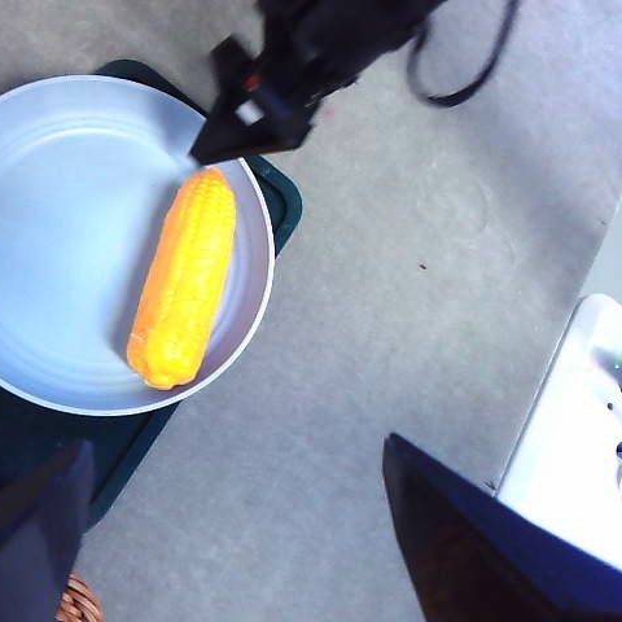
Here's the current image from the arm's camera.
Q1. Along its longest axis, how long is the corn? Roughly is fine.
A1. Roughly 14 cm.

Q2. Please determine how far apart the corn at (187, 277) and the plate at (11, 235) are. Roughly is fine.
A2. Roughly 11 cm.

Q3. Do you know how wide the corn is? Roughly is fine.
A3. Roughly 5 cm.

